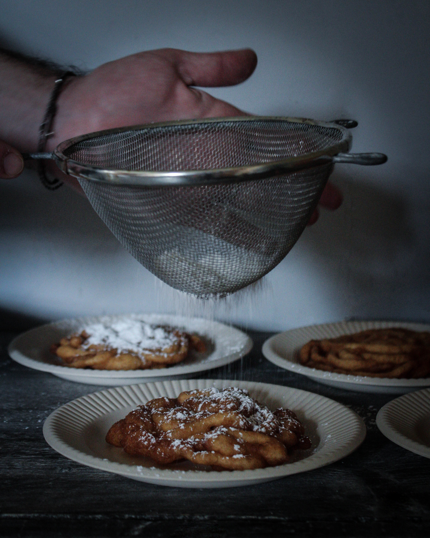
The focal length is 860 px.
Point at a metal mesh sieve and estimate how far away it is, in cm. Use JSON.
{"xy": [207, 193], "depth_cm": 52.2}
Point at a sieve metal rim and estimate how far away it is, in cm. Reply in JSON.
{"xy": [199, 173], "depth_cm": 46.6}
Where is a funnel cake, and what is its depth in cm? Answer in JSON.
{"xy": [210, 430], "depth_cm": 50.2}
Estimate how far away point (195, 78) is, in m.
0.720
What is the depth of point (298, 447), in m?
0.507
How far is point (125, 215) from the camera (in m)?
0.541
